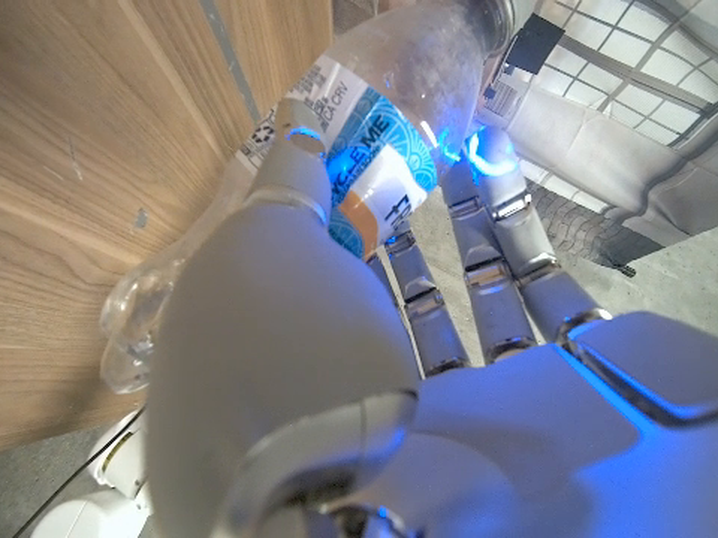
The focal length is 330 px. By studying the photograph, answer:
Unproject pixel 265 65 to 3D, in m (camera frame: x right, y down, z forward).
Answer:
(-0.136, -0.274, 0.504)

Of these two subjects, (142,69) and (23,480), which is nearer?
(142,69)

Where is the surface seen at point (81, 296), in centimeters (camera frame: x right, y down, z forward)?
(-29.6, 2.8, 36.2)

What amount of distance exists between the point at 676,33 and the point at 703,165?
24.3 centimetres

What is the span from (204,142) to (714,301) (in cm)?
131.9

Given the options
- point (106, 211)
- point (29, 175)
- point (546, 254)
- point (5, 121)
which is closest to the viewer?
point (546, 254)

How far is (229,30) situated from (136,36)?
132 millimetres

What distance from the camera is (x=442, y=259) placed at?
902mm

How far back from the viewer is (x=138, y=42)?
312 mm

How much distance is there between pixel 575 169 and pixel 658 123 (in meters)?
0.147

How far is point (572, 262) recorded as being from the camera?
909 millimetres

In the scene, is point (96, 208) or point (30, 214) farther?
point (96, 208)

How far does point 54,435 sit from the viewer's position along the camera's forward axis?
400mm

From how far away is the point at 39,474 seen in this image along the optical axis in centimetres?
75.7

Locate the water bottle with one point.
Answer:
(365, 142)

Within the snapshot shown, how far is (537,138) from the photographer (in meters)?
0.636

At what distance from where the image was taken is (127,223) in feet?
1.246

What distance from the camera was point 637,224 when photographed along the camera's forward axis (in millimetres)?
725
